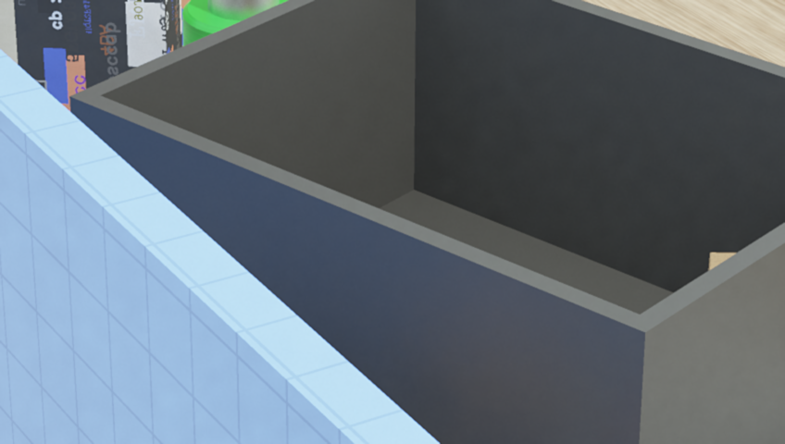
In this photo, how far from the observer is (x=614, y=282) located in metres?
1.685

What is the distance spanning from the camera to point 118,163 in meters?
0.888

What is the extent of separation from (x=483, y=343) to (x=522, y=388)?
3.0 centimetres

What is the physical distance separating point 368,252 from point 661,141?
0.292m

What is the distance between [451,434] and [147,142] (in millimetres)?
241

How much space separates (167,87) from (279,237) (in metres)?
0.163

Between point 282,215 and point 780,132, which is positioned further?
point 780,132

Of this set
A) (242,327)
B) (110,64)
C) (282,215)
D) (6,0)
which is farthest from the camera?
(6,0)

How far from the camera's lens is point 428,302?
1.395 m

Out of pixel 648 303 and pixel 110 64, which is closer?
pixel 648 303

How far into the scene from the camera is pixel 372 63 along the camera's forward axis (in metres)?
1.717

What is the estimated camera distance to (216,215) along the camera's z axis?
148.2cm

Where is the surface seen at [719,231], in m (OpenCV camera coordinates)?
(0.197, 0.006, 1.632)

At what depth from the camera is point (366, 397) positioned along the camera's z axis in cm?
76.0

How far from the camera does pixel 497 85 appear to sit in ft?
5.610

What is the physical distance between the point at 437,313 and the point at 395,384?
6.1cm

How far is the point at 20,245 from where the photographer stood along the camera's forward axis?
93.7 cm

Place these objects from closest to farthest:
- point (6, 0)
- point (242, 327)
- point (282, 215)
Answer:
point (242, 327)
point (282, 215)
point (6, 0)

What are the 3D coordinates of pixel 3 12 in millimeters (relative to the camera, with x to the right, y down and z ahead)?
(-295, -159, 2056)

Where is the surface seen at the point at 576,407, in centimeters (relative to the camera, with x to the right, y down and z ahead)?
(9.1, 9.2, 135.0)

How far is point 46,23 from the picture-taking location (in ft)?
5.810

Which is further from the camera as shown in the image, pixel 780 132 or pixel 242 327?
pixel 780 132

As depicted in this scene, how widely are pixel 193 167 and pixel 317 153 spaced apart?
231 millimetres
